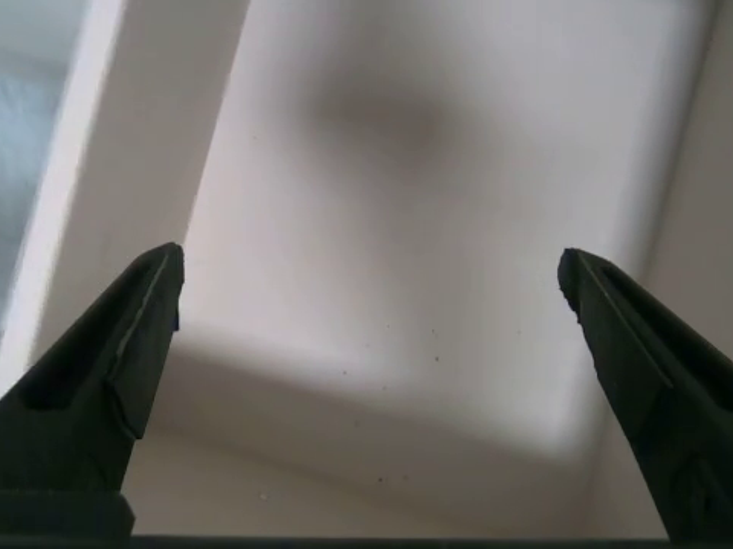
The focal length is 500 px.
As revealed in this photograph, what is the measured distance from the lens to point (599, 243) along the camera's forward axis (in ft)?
1.14

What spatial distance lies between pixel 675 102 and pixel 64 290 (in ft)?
1.30

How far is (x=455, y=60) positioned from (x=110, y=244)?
0.27 m

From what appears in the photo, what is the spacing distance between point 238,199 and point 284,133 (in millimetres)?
60

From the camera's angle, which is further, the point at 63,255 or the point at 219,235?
the point at 219,235

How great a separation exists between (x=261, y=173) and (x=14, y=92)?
66.9 cm

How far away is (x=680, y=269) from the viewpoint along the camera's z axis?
0.30m

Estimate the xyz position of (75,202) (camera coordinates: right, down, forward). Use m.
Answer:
(-0.153, -0.038, 0.254)

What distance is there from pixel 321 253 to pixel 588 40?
0.792ft

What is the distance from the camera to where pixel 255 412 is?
0.36 meters

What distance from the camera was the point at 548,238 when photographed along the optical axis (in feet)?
1.16

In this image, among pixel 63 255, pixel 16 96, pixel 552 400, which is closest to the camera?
pixel 63 255

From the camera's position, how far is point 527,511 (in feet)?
1.14

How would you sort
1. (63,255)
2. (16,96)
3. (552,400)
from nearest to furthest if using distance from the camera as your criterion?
(63,255), (552,400), (16,96)

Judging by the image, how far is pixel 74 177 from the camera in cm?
25.1

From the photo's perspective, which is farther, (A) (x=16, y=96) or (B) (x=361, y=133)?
(A) (x=16, y=96)

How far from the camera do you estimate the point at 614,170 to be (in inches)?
13.79

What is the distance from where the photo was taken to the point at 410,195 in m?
0.36

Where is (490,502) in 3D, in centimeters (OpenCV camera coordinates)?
(8.5, 15.8, 35.0)

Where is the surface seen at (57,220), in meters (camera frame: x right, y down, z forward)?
(-0.160, -0.028, 0.249)

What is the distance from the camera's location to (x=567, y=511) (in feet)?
1.12

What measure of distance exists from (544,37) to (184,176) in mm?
275

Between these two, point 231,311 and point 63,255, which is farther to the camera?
point 231,311
